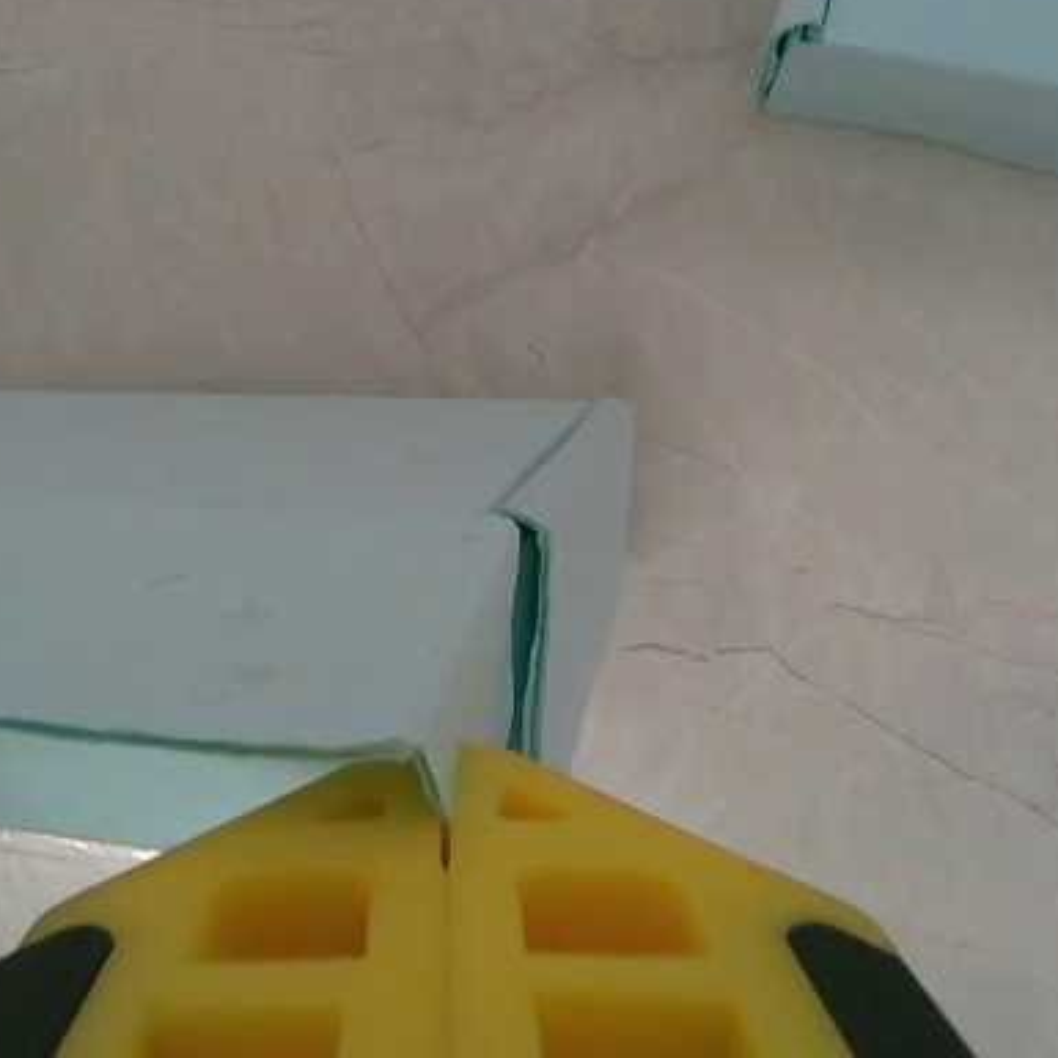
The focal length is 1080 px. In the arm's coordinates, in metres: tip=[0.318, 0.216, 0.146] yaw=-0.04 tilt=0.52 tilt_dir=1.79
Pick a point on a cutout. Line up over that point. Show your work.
Cutout: at (608, 913)
Where the gripper would land: (538, 594)
Error right in the image ≈ 0.014 m
Error up in the image ≈ 0.000 m
Image right, in the arm's axes = (cos(yaw), sin(yaw)) = (cos(-0.04), sin(-0.04)) = (0.999, -0.040)
Image up, in the arm's axes = (-sin(yaw), cos(yaw)) = (0.040, 0.999)
Move = error right * image right + error up * image up = 0.014 * (0.999, -0.040) + 0.000 * (0.040, 0.999) = (0.014, -0.001) m
Target = tip + move = (0.318, 0.216) + (0.014, -0.001) = (0.332, 0.215) m
Distance to move = sqrt(0.014^2 + (-0.001)^2) = 0.014 m
Lined up to begin with (within 0.02 m)? 0.014 < 0.02, so yes
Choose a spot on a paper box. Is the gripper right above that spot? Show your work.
Paper box: at (94, 616)
Where the gripper would land: (538, 594)
Error right in the image ≈ -0.029 m
Error up in the image ≈ 0.017 m (measured parallel to the ground, though from here the point appears below the landing spot)
Image right, in the arm's axes = (cos(yaw), sin(yaw)) = (cos(-0.04), sin(-0.04)) = (0.999, -0.040)
Image up, in the arm's axes = (-sin(yaw), cos(yaw)) = (0.040, 0.999)
Move = error right * image right + error up * image up = -0.029 * (0.999, -0.040) + 0.017 * (0.040, 0.999) = (-0.028, 0.018) m
Target = tip + move = (0.318, 0.216) + (-0.028, 0.018) = (0.290, 0.234) m
Distance to move = sqrt((-0.028)^2 + 0.018^2) = 0.033 m
Lined up (within 0.02 m)? 0.033 >= 0.02, so no
